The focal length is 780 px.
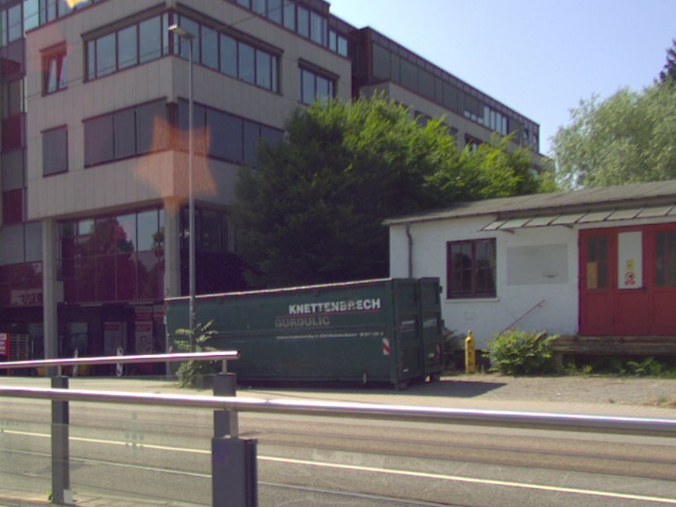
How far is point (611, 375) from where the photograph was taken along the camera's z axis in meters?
20.1

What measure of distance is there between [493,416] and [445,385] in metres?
5.56

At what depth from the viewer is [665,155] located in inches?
1623

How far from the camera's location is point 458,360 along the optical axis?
23115mm

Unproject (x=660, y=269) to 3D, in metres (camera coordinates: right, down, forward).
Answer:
(7.64, 0.48, 21.32)

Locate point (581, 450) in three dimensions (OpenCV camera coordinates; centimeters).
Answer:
(273, 222, 966)

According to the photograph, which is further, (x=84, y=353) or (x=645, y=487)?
(x=84, y=353)

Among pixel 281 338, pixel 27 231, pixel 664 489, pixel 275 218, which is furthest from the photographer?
pixel 27 231

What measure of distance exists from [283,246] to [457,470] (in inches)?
721

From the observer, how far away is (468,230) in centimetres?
2323

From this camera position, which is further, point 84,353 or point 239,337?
point 84,353

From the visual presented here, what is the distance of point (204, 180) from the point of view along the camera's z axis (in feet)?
102

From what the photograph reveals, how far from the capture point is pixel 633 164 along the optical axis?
138 feet

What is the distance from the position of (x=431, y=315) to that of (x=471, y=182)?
44.0 ft

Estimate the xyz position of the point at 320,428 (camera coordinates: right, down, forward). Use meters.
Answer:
(-0.29, 2.80, 13.04)

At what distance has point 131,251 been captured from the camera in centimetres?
3789

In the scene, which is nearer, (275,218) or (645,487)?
(645,487)

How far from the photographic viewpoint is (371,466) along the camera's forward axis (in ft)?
27.4

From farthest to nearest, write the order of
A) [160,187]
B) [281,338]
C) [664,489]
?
[160,187] → [281,338] → [664,489]

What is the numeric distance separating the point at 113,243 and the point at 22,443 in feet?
76.6

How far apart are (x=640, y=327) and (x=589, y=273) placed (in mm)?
1766

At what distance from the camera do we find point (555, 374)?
20492 millimetres

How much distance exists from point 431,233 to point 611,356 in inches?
235
